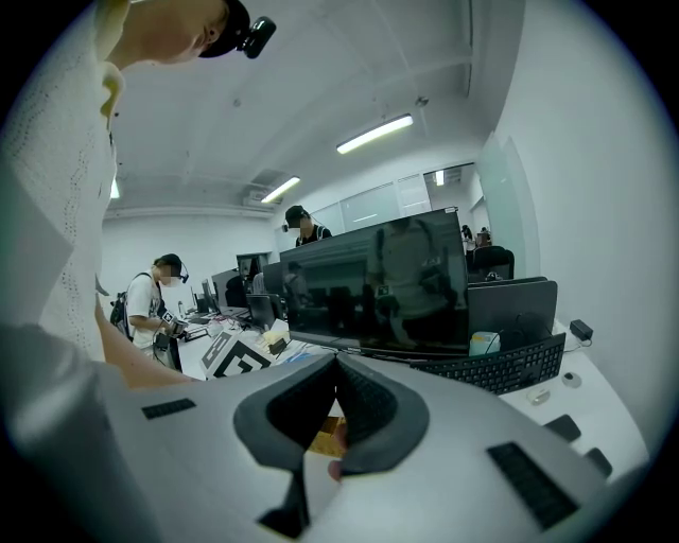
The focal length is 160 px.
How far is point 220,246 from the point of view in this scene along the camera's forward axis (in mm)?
3259

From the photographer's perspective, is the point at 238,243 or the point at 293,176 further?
the point at 238,243

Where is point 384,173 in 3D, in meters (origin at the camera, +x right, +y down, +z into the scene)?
(0.825, -1.780, 2.509)

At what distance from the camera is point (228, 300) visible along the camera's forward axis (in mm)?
1057

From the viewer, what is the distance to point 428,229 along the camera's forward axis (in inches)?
13.42

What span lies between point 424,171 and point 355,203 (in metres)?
1.35

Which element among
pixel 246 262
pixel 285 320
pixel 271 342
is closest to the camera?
pixel 271 342

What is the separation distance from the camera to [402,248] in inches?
14.83

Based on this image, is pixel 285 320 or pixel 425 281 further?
pixel 285 320

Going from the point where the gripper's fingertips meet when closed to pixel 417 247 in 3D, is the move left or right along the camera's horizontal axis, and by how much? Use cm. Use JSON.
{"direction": "right", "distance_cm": 19.7}

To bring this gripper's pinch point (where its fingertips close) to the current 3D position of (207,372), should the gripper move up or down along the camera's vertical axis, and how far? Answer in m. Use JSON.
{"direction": "down", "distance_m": 0.059}

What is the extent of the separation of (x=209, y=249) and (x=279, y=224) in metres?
1.89

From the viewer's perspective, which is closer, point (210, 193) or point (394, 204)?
point (394, 204)

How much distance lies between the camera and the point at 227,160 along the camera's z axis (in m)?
2.31

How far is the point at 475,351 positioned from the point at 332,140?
3666mm

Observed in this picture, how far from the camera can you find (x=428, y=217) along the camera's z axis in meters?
0.34

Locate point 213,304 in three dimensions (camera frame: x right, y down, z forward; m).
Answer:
(-1.636, 0.417, 1.767)

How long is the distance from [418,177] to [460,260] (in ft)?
8.84

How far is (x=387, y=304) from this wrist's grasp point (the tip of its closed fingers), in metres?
0.33

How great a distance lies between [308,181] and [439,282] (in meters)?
3.81

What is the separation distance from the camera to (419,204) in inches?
92.02

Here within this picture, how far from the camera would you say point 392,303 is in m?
0.40

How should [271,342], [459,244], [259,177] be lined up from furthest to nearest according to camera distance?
[259,177]
[271,342]
[459,244]

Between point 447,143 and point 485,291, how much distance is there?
9.661 ft

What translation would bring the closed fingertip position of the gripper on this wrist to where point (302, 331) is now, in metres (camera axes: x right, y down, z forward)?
(-0.128, 0.170, 0.477)

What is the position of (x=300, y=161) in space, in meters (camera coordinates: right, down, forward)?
(-0.822, -2.452, 3.038)

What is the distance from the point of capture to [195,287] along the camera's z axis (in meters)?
2.77
